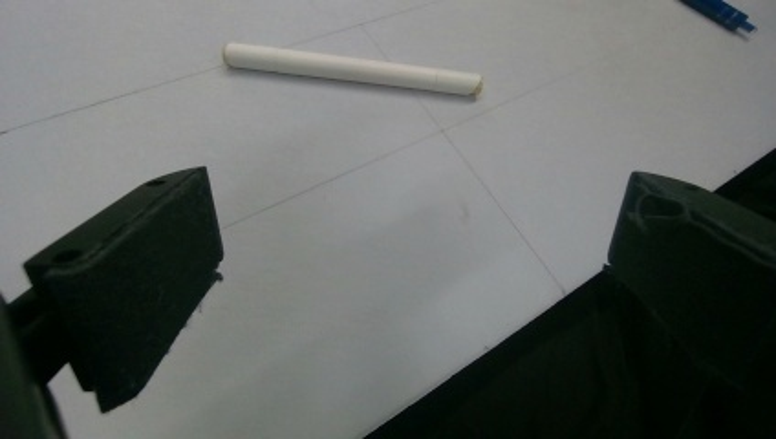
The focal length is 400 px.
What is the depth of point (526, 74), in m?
0.25
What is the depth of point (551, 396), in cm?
17.2
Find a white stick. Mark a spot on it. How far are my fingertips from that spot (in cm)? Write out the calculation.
Where the fingertips would meet: at (405, 202), depth ≈ 10.8 cm
White stick: at (275, 59), depth ≈ 21.7 cm
Forward = object depth − fingertip depth = 21.7 − 10.8 = 10.9 cm
Right of the fingertips ≈ -6.7 cm
Down from the fingertips ≈ -8.3 cm
Distance = √(forward² + right² + down²) = √(10.9² + (-6.7)² + (-8.3)²) = 15.3 cm
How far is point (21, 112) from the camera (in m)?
0.19
